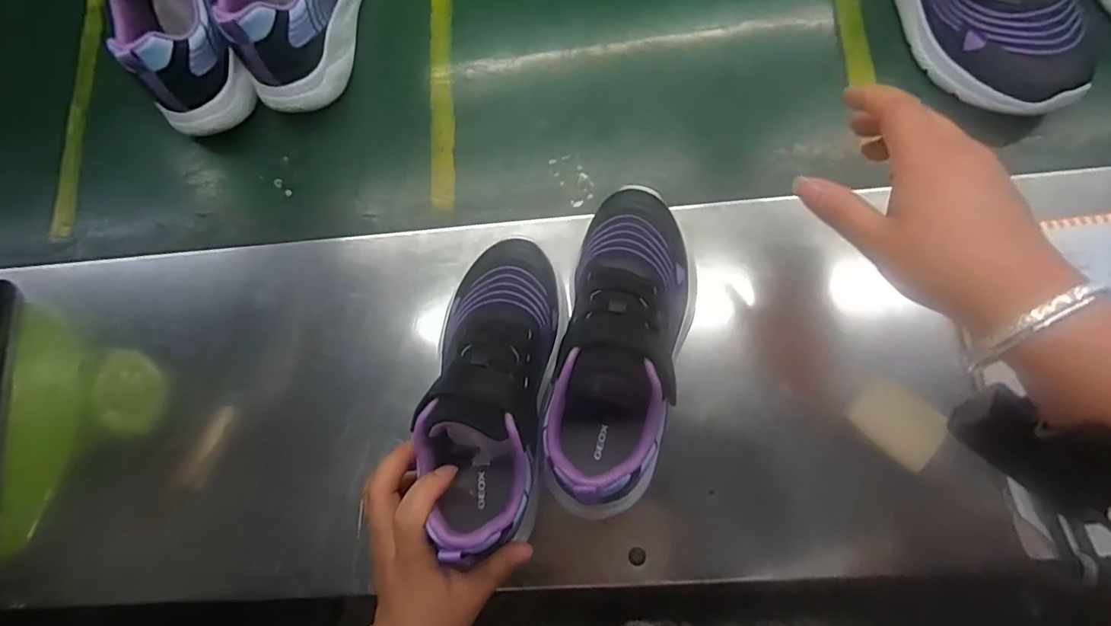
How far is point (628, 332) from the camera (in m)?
0.323
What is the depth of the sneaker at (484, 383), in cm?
35.3
